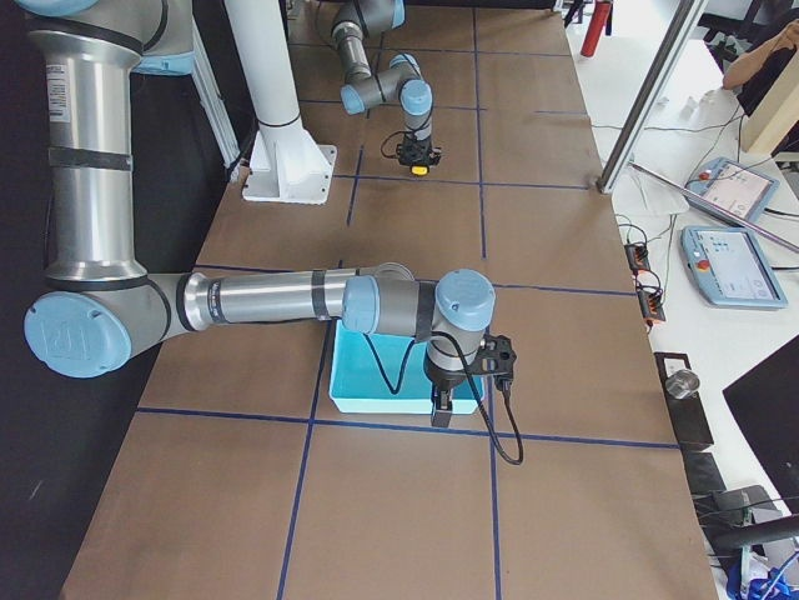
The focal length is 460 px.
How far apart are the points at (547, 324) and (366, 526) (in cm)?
63.9
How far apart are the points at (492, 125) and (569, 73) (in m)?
0.498
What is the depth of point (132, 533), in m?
0.899
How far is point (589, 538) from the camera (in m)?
0.891
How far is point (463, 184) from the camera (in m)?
1.464
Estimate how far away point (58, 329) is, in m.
0.563
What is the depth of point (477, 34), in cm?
201.8
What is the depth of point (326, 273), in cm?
72.7
